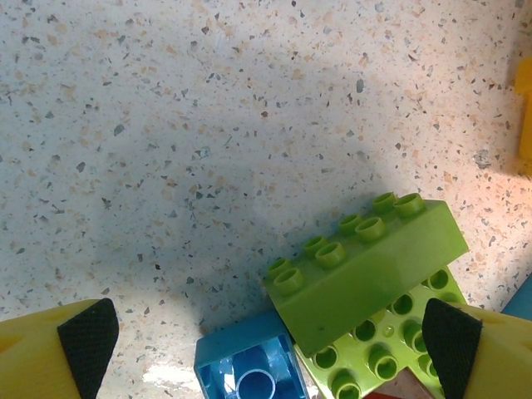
1. If the aim is to nudge the lime-green studded plastic brick seen at <350, 273> so it ends up nearer the blue brick seen at <246, 361>, should the gripper contact the lime-green studded plastic brick seen at <350, 273> on its right or left side from the camera's perspective?
right
2. Approaching the lime-green studded plastic brick seen at <350, 273> to sweep it over to the blue brick seen at <246, 361>: come at it from the left or right, in camera terms?
right
3. If the robot must leave behind whichever item appears nearer the bottom of the photo, which of the blue brick seen at <246, 361> or the lime-green studded plastic brick seen at <350, 273> does it take?
the lime-green studded plastic brick
